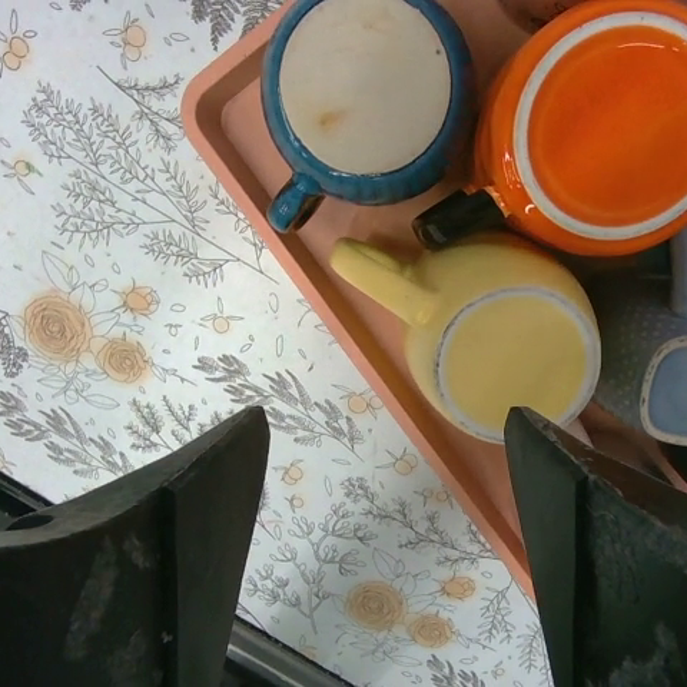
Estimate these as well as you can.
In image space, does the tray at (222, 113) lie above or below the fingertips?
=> above
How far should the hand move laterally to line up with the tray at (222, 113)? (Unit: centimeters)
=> left 7.7 centimetres
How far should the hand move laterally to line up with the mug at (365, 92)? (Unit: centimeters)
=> left 0.6 centimetres
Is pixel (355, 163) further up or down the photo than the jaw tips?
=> up
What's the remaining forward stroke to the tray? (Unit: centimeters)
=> approximately 17.6 centimetres
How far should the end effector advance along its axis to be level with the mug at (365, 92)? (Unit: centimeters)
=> approximately 11.9 centimetres
